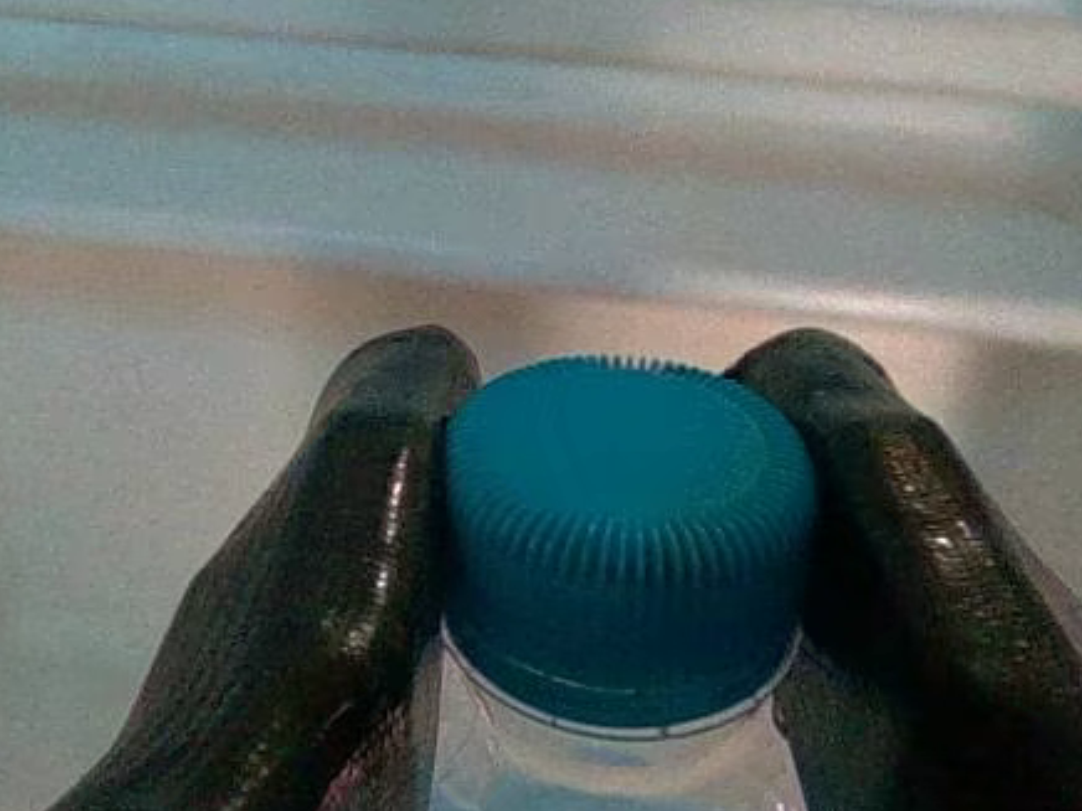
how wide the blue cap is?
-> 0.025 m
